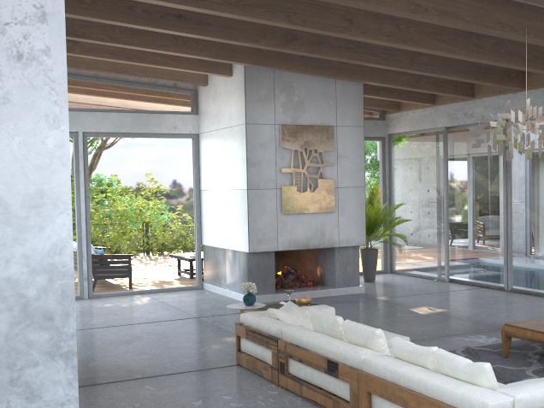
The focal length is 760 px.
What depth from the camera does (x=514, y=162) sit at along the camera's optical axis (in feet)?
38.4

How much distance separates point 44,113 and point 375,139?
12776 millimetres

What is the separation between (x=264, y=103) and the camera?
11424mm

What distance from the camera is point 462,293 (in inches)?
462

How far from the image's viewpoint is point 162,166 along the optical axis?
13.0 m

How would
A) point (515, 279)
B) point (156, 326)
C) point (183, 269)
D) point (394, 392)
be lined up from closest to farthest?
point (394, 392) < point (156, 326) < point (515, 279) < point (183, 269)

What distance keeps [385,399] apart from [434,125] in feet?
29.7

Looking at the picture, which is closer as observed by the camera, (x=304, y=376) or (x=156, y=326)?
(x=304, y=376)

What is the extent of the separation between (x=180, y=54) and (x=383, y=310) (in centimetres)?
443

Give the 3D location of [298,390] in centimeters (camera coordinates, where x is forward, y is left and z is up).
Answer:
(621, -22, -153)

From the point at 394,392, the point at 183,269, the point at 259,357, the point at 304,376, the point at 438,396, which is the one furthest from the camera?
the point at 183,269

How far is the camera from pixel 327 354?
580cm

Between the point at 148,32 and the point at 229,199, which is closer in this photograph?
the point at 148,32

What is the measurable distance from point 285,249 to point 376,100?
4.01 m

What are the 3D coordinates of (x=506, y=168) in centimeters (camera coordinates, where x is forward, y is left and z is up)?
(1187, -374, 56)

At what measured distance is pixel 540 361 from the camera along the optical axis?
7077 mm

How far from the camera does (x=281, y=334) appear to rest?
6.57 m

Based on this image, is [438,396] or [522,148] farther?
[522,148]

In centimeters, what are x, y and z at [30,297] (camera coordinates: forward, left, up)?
(222, 69, -27)

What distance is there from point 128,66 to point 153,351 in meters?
5.56

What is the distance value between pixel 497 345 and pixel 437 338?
2.44ft

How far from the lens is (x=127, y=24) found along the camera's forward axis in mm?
8788

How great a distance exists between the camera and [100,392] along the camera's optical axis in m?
6.62
